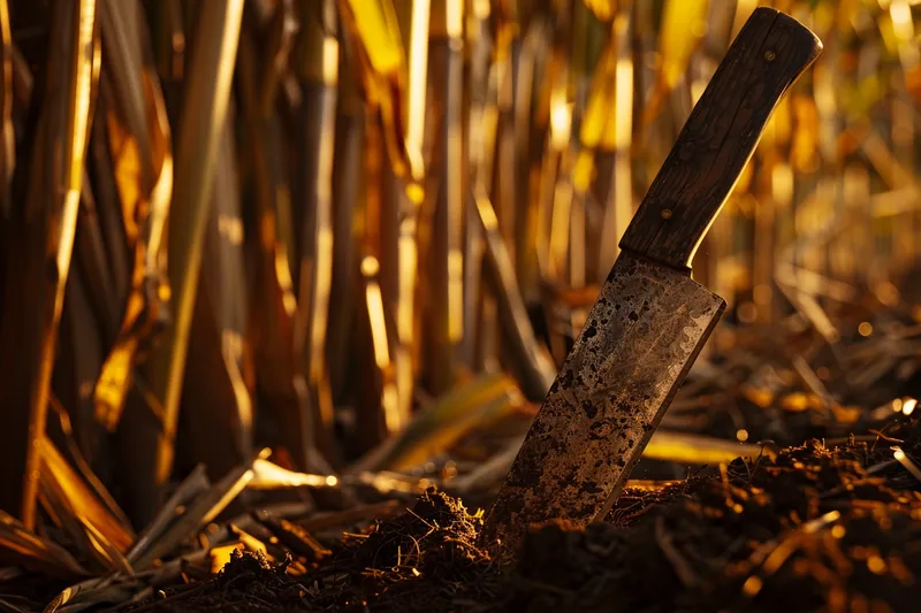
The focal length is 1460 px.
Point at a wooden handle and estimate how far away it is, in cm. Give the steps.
Pixel: (720, 136)
Edge pixels: (648, 258), (791, 18)
Apparent span = sqrt((791 - 648)^2 + (258 - 18)^2) = 279 px
True span ≈ 13.2 cm
Distance from the camera = focal length * true span / apparent span = 1460 * 13.2 / 279 = 69.1 cm
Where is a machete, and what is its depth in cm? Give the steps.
Pixel: (647, 298)
Edge pixels: (514, 551), (785, 17)
Apparent span = sqrt((785 - 514)^2 + (551 - 17)^2) = 599 px
True span ≈ 28.6 cm
Distance from the camera = focal length * true span / apparent span = 1460 * 28.6 / 599 = 69.7 cm
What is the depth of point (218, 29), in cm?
85.3
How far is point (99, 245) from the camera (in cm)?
84.7
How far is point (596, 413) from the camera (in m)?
0.70
